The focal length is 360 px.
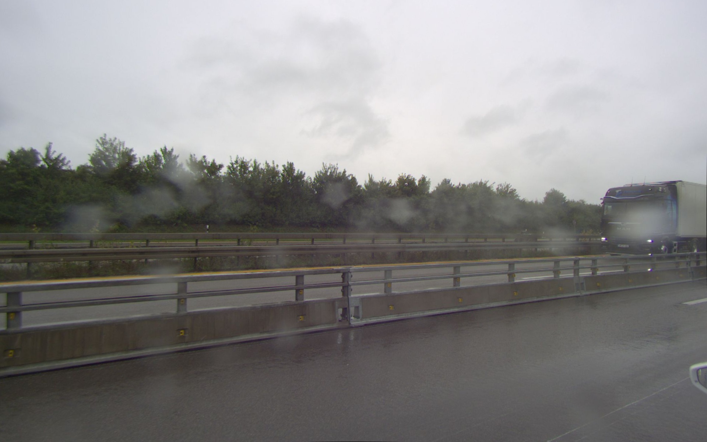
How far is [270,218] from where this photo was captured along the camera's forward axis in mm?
38619

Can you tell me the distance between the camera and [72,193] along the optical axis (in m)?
30.0

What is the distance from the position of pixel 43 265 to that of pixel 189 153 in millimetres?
27398

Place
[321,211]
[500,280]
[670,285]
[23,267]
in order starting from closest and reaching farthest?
[500,280] < [23,267] < [670,285] < [321,211]

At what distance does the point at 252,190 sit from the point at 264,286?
31665 millimetres

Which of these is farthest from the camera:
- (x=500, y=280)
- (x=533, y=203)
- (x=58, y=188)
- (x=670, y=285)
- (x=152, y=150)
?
(x=533, y=203)

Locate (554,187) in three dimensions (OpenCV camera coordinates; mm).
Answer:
(35466, -6199, 65067)

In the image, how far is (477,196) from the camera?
53.6 metres

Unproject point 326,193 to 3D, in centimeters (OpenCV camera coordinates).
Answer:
(-341, -331, 4218)

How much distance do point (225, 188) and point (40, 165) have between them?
48.0 ft

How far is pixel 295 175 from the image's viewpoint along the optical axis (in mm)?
39940

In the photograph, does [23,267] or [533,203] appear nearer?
[23,267]

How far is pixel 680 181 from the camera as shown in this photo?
19.8 meters

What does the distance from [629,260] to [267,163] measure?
35.3 metres

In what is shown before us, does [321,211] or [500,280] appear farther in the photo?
[321,211]

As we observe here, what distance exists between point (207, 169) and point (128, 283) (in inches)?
1142

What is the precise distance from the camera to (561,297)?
7808mm

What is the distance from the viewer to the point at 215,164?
120ft

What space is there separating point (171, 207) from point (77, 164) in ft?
28.0

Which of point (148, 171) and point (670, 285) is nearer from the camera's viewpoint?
point (670, 285)

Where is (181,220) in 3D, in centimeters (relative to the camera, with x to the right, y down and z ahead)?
(-1641, -29, 3405)

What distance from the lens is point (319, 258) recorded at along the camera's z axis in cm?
1351

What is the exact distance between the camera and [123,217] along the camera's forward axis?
106ft
